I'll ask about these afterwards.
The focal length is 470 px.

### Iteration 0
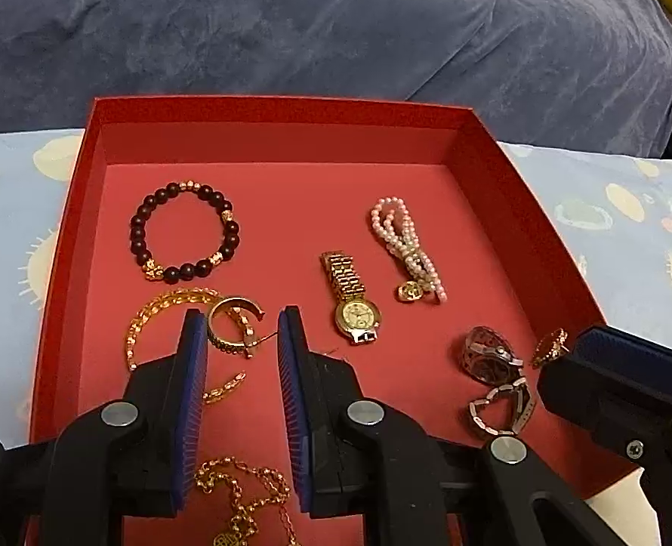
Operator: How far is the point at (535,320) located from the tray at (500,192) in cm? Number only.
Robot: 7.9

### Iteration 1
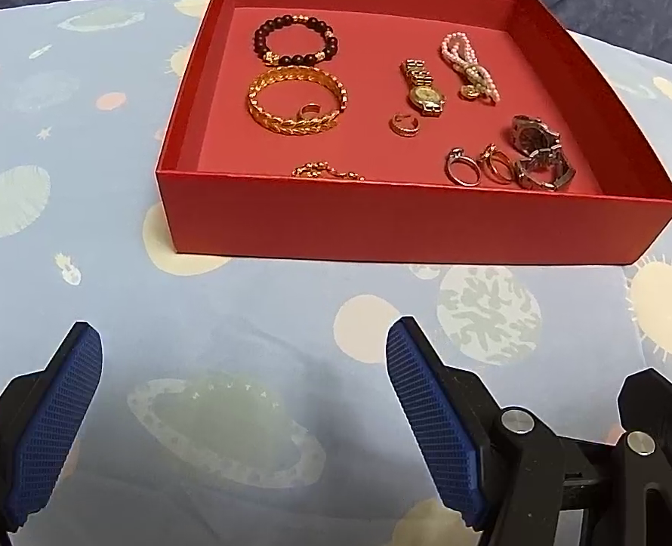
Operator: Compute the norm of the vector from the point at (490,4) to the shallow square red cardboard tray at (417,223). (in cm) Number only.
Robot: 25.9
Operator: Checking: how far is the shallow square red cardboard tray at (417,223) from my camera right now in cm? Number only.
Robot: 18.1
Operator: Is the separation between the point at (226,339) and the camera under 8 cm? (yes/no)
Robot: no
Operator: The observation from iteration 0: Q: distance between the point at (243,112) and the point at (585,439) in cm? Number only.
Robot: 25.8
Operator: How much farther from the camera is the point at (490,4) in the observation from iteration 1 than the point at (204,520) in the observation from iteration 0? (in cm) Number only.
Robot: 16.5
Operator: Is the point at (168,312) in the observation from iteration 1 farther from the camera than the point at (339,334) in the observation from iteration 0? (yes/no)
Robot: no
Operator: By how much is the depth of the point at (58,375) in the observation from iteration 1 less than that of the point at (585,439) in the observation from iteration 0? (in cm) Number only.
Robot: 12.1
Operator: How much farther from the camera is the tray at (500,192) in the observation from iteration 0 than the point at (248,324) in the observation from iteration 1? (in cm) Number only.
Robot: 9.1
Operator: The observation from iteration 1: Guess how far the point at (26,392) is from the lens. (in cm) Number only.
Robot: 7.6
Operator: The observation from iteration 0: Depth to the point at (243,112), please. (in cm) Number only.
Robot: 25.1
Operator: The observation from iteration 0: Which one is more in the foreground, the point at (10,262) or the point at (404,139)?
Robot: point at (10,262)
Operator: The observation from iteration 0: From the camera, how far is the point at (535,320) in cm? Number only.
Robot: 24.8
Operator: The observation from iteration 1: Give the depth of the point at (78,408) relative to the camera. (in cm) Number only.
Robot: 9.1
